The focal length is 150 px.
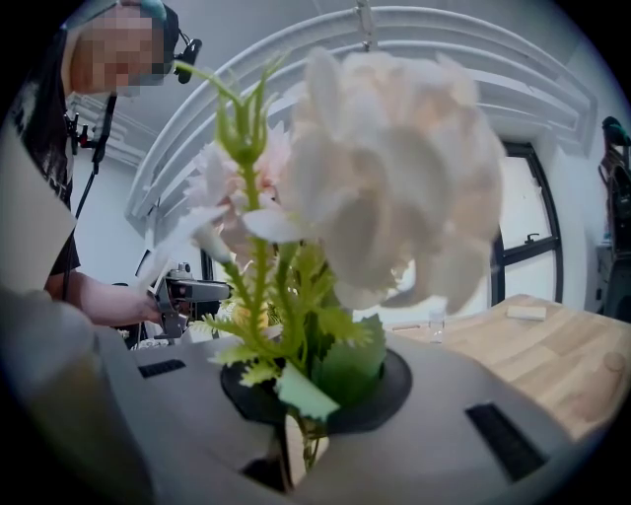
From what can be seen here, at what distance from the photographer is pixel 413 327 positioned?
0.500 m

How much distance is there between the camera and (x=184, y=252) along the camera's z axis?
1.314 metres

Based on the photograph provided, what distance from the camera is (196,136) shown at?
674 mm

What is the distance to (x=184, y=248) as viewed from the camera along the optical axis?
1318mm
